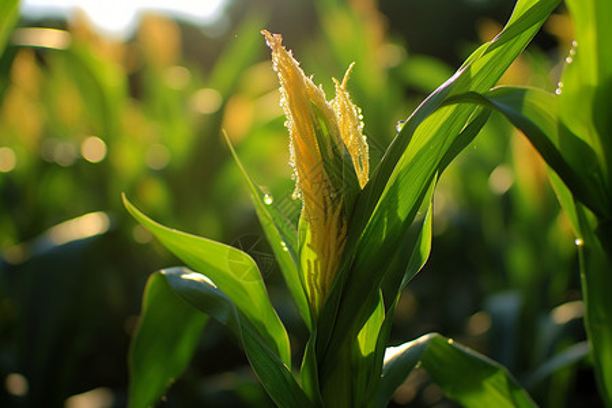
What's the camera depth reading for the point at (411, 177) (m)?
0.695
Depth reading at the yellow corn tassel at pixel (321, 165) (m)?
0.661
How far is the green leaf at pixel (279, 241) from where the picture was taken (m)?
0.744
